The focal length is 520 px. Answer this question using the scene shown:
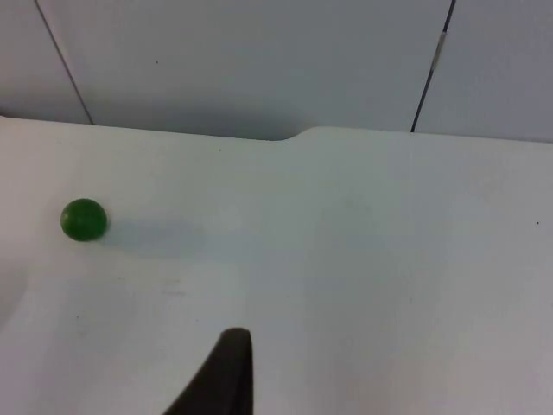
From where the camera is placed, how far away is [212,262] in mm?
538

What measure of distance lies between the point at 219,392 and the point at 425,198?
20.51 inches

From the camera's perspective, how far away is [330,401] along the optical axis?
459mm

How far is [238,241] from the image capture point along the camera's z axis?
0.550 meters

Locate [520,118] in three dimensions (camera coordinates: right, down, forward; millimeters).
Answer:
(269, -115, 585)

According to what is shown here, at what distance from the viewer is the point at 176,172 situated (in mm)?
602

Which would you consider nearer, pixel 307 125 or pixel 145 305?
pixel 145 305

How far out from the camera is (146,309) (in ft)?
1.678

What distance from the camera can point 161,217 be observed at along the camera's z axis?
0.569m

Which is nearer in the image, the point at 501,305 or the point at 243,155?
the point at 501,305

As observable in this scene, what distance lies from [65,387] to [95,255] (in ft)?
0.441

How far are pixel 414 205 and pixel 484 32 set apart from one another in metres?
0.181

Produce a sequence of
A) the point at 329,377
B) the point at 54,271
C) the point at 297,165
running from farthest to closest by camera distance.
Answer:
the point at 297,165 → the point at 54,271 → the point at 329,377

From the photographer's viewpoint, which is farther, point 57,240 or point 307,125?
point 307,125

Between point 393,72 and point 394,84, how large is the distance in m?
0.017

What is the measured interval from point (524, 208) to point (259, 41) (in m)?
0.328

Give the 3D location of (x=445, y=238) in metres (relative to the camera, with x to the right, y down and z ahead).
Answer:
(0.176, 0.016, 0.547)

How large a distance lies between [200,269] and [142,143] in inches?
7.38

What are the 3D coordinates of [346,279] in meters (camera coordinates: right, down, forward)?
(0.070, 0.057, 0.523)

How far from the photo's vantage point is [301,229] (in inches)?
21.90

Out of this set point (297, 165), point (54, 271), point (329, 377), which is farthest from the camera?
point (297, 165)

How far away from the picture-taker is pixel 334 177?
23.35 inches

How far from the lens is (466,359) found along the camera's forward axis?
47.6 centimetres
